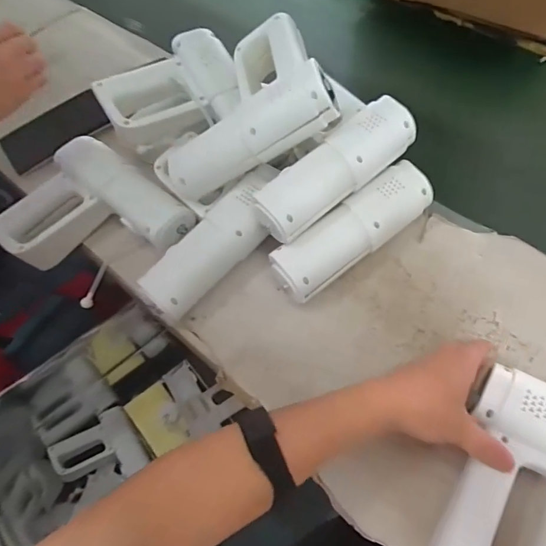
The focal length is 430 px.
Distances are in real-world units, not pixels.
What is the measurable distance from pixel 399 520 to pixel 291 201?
325mm

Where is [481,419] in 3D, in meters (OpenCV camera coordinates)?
(0.189, 0.132, 0.384)

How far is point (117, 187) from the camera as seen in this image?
55.9 centimetres

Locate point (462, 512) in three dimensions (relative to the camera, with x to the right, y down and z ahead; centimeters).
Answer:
(15.8, 19.8, 35.7)

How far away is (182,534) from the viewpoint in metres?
0.34

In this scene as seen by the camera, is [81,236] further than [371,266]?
Yes

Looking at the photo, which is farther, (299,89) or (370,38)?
(370,38)

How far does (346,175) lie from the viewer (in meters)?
0.47

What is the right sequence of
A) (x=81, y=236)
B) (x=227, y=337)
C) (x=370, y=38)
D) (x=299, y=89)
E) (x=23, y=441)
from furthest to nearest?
(x=23, y=441) > (x=370, y=38) > (x=81, y=236) > (x=227, y=337) > (x=299, y=89)

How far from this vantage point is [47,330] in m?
1.29

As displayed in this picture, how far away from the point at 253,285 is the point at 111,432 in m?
0.76

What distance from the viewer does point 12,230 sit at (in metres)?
0.58

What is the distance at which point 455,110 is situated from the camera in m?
0.78

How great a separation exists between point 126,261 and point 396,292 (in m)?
0.34

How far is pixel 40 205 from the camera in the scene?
0.60 m

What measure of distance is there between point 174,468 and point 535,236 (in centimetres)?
75.5

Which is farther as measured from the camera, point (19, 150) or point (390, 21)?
point (390, 21)

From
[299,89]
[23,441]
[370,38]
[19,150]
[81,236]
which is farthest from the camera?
[23,441]

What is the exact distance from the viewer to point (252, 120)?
1.580ft

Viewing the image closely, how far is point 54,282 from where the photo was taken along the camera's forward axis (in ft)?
2.84

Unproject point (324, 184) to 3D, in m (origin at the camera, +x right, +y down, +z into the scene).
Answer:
(0.057, -0.097, 0.466)

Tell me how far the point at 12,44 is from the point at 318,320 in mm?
629

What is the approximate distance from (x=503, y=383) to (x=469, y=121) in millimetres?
568
